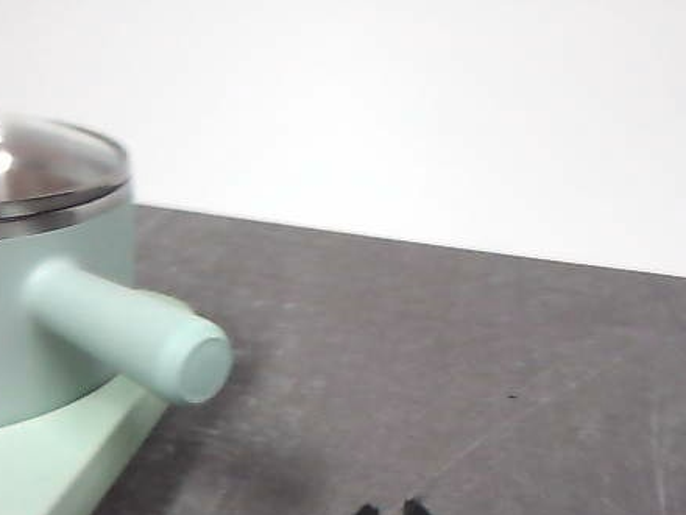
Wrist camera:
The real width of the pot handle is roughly 3.1 cm.
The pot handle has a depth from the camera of 24.4 cm.
